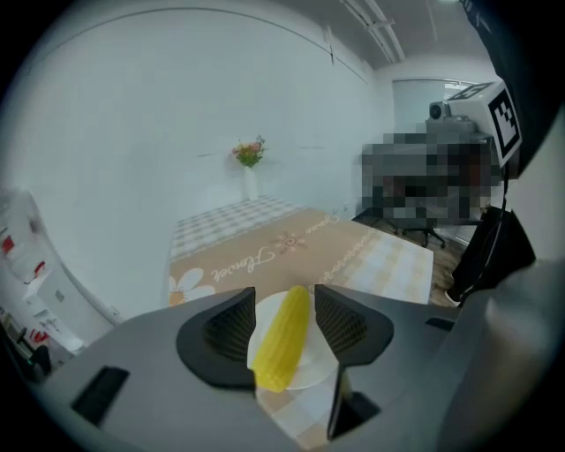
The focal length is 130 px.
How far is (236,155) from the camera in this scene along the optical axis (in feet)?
2.175

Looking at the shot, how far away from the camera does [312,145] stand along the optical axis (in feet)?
3.161

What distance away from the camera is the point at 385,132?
1.591 metres

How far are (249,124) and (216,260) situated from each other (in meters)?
0.765

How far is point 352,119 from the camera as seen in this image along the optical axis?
3.800 ft

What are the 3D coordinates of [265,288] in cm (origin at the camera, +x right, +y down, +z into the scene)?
(-3.7, 12.7, 25.5)

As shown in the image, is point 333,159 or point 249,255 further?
point 333,159

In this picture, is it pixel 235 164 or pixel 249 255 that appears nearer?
pixel 249 255

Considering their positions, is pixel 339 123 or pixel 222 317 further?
pixel 339 123

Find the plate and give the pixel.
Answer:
(306, 370)

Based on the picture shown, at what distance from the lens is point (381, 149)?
0.320 feet

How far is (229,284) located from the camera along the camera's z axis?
265 millimetres

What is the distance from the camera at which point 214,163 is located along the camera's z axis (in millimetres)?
644

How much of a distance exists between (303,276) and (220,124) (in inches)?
32.42

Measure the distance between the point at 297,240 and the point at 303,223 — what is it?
10.7 centimetres

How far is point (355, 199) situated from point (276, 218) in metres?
1.503

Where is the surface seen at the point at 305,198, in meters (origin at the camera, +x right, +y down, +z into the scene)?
(0.181, -0.233, 1.099)

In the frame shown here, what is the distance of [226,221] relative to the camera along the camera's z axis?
22.23 inches

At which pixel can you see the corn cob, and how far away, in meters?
[284,336], 0.144 meters
